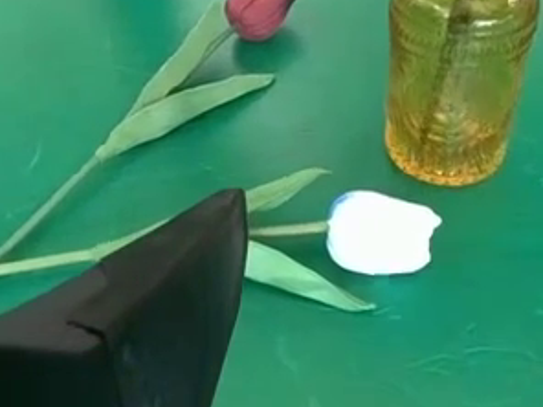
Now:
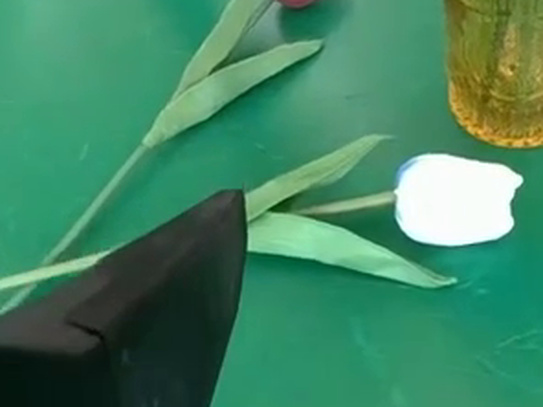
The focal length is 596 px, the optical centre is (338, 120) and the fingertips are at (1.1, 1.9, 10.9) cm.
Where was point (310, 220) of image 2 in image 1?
[249, 242]
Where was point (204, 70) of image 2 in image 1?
[162, 91]
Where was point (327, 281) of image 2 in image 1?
[255, 299]
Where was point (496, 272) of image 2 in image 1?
[410, 301]
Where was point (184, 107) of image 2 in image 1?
[139, 124]
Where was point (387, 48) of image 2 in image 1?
[334, 85]
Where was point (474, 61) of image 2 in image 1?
[410, 101]
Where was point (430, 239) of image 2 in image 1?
[355, 267]
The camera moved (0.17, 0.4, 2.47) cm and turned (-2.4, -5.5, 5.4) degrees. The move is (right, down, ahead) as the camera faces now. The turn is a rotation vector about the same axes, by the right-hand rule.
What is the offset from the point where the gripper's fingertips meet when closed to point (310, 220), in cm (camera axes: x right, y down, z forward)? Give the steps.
In image 1: (249, 242)
Lens distortion: small
Corrected for the turn = (249, 242) rotated by (2.4, 5.5, -5.4) degrees = (318, 220)
Shift in x = 318 - 310 = 8 px, too small to triangulate
Estimated depth ~ 23.5 cm
Right of the camera = (x - centre x) * depth / focal length = (310 - 338) * 23.5 / 596 = -1.1 cm
Down from the camera = (y - centre y) * depth / focal length = (220 - 120) * 23.5 / 596 = 3.9 cm
Offset = (right, down, depth) - fingertips = (-1.1, 3.9, 23.5) - (1.1, 1.9, 10.9) = (-2.2, 2.0, 12.6) cm
Would closing now pinch that exact spot? no
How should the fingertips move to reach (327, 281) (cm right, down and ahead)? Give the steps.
In image 1: (255, 299)
Lens distortion: small
Corrected for the turn = (255, 299) rotated by (2.4, 5.5, -5.4) degrees = (329, 275)
Shift in y = 275 - 281 = -6 px, too small to triangulate
Estimated depth ~ 23.4 cm
Right of the camera = (x - centre x) * depth / focal length = (327 - 338) * 23.4 / 596 = -0.4 cm
Down from the camera = (y - centre y) * depth / focal length = (281 - 120) * 23.4 / 596 = 6.3 cm
Offset = (right, down, depth) - fingertips = (-0.4, 6.3, 23.4) - (1.1, 1.9, 10.9) = (-1.5, 4.4, 12.5) cm
Would closing now pinch that exact spot? no
